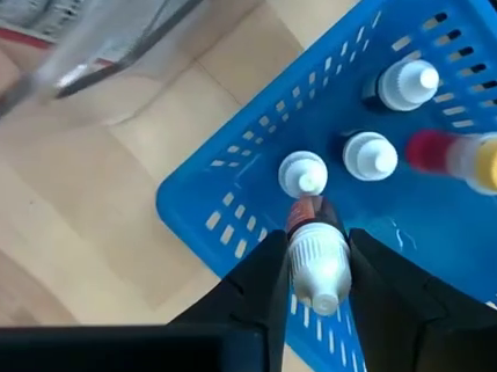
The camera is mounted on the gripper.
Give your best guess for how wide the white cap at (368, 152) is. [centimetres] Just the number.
2.0
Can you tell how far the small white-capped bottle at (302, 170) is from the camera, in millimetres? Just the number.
146
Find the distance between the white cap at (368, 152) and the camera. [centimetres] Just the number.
13.7
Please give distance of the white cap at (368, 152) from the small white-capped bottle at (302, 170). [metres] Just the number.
0.026
